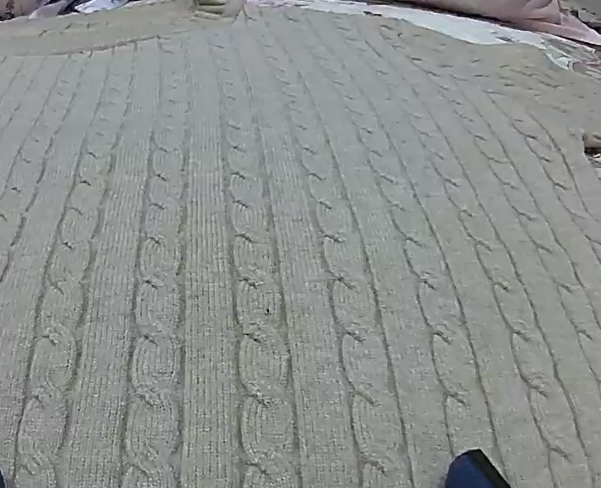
camera-to-point (260, 33) distance (centimetres): 32.3
camera range to point (486, 382) (centimetres): 12.7
d(point (486, 382), point (260, 33)) (centimetres): 26.9
depth of point (569, 289) (centimetres): 15.8
point (372, 128) vs point (8, 218) farther: point (372, 128)
